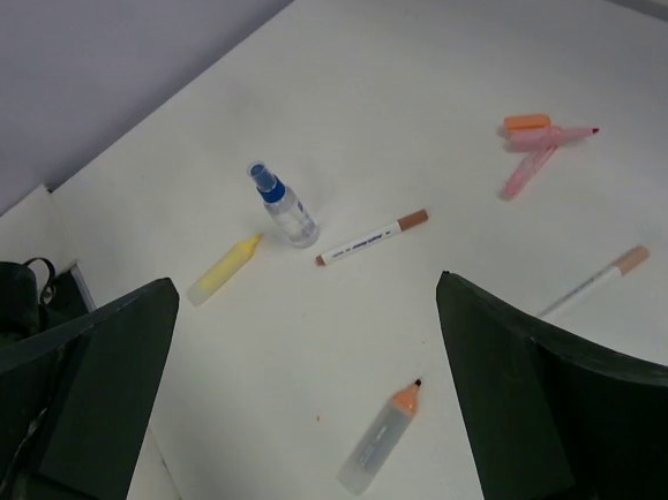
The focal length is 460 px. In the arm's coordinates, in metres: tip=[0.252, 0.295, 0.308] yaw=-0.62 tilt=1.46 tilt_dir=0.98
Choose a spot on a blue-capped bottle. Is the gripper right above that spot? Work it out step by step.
Blue-capped bottle: pixel (282, 203)
Where the gripper would land: (416, 428)
Offset right in the picture: about -0.089 m
Offset up in the picture: about 0.183 m
Picture right, in the arm's axes = (cos(yaw), sin(yaw)) = (cos(-0.62), sin(-0.62)) = (0.814, -0.581)
Picture up, in the arm's axes = (-sin(yaw), cos(yaw)) = (0.581, 0.814)
Move = offset right * picture right + offset up * picture up = -0.089 * (0.814, -0.581) + 0.183 * (0.581, 0.814) = (0.034, 0.201) m
Goal = tip + move = (0.252, 0.295) + (0.034, 0.201) = (0.286, 0.496) m
Length of the move = sqrt(0.034^2 + 0.201^2) = 0.204 m
Lined up (within 0.02 m)? 0.204 >= 0.02, so no
